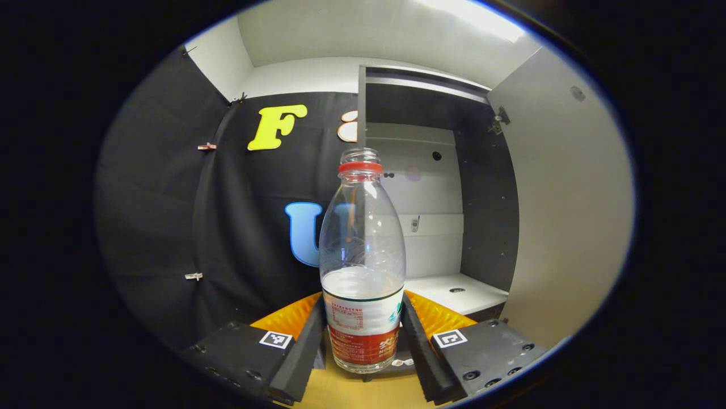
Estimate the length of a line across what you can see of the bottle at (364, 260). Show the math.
True size ≈ 5.7 cm
Edges: (319, 262), (406, 259)
Size in pixels = √((406 - 319)² + (262 - 259)²) = 87 px
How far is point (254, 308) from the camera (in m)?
0.630
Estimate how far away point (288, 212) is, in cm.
70.4
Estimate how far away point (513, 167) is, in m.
0.306
